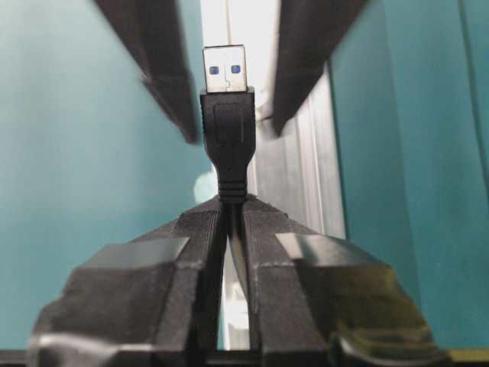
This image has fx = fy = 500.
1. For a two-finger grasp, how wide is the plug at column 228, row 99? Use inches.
0.6 inches
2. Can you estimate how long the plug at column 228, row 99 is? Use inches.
1.8 inches
